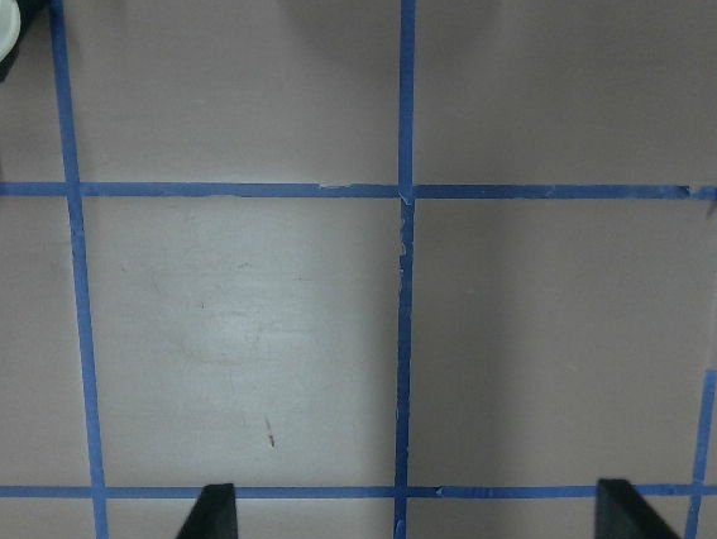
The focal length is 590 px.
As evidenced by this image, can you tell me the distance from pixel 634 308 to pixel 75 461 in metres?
0.447

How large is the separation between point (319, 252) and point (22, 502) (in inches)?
12.33

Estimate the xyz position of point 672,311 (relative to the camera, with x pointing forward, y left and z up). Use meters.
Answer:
(0.443, -0.238, -0.032)

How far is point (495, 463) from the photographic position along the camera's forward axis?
46.5cm

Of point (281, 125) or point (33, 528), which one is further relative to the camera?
point (33, 528)

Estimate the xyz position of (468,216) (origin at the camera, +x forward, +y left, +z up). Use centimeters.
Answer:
(42.5, -7.9, 3.8)

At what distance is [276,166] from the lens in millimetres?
420

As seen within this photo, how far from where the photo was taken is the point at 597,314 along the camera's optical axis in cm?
44.2

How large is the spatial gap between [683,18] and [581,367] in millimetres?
256

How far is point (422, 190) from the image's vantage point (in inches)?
16.63

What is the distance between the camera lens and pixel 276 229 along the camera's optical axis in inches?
16.86

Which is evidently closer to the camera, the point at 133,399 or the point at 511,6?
the point at 511,6

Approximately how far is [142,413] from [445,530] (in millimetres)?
260

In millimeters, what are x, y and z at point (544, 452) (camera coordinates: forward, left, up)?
(464, -148, -145)

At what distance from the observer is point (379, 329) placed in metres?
0.443

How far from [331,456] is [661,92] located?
0.360 metres

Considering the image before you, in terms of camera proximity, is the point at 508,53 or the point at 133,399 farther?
the point at 133,399

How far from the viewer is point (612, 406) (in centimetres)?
45.8

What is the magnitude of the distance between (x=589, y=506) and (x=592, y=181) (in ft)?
0.859

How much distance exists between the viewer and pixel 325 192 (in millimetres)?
423

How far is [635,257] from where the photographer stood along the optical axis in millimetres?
433
